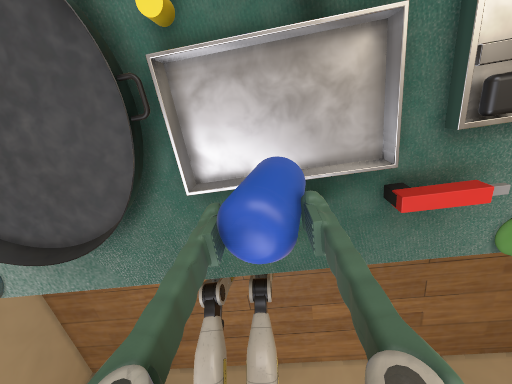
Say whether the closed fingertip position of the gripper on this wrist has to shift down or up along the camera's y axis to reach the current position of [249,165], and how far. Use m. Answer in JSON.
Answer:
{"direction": "up", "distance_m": 0.077}

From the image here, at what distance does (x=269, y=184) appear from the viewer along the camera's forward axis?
5.81 inches

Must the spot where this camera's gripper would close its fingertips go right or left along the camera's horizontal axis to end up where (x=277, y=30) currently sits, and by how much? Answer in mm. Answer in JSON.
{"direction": "right", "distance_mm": 27}

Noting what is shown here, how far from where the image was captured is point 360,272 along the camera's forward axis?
95 mm

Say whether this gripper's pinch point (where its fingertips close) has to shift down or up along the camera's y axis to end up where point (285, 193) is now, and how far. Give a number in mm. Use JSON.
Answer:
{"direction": "up", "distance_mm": 19}

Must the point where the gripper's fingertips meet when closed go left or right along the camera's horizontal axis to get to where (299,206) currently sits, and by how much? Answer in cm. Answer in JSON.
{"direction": "right", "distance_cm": 2.4}

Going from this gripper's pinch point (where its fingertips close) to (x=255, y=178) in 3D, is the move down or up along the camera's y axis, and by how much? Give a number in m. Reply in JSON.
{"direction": "up", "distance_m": 0.029}

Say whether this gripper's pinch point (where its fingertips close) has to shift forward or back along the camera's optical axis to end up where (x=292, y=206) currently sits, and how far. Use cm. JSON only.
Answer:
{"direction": "back", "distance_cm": 3.3}

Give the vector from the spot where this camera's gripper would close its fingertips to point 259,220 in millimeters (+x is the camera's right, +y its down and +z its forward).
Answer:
(-4, -3, -46)

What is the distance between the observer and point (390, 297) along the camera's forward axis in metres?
1.557

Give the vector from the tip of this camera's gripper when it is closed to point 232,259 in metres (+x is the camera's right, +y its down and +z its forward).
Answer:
(-0.068, 0.157, 0.420)

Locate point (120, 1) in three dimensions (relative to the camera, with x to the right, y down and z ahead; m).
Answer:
(-0.239, -0.336, 0.400)

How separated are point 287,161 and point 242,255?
9.9 centimetres

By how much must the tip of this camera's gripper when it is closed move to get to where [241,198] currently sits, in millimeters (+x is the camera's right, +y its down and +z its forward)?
(-15, -16, -40)

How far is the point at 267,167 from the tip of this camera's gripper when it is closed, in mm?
40

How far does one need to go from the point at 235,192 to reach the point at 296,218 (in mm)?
41

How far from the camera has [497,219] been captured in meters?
0.516

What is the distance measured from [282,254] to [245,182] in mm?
54

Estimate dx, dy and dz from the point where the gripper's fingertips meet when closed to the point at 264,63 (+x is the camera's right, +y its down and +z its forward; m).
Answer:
(0.009, -0.257, 0.244)

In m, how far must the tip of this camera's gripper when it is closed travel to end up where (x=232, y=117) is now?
0.333
